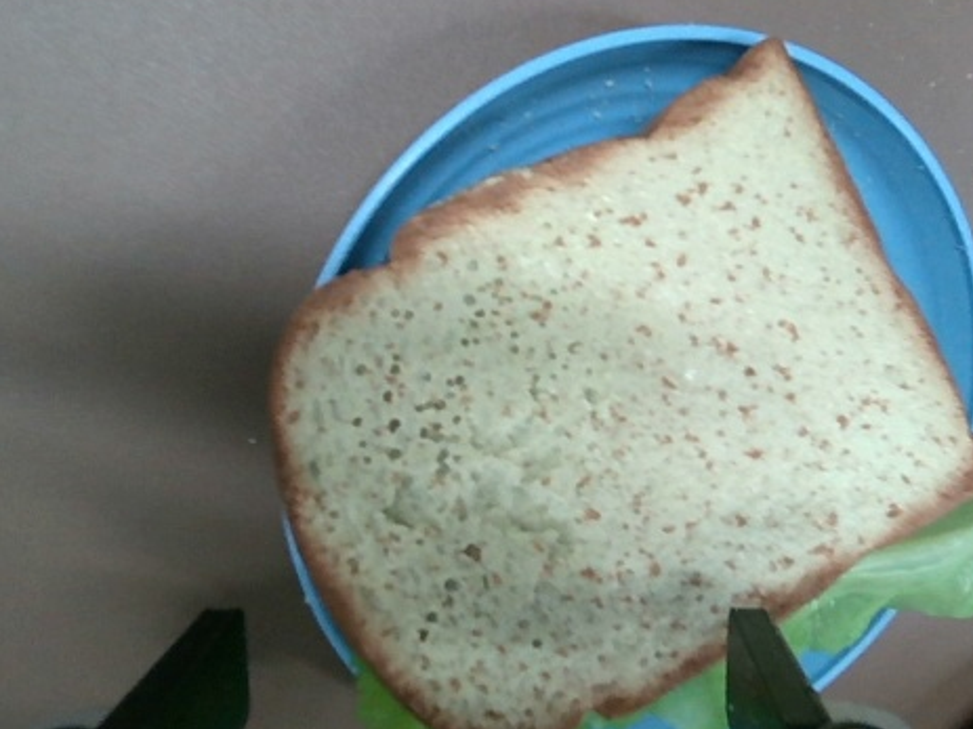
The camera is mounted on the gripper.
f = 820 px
1. Find the lettuce. Give the pixel, then the depth in cm. Answer "none" if you can't see it.
955,561, 20.2 cm
2. At which pixel can you see the bread, and how far away, in cm? Answer "none" if you can't see it.
629,414, 18.0 cm
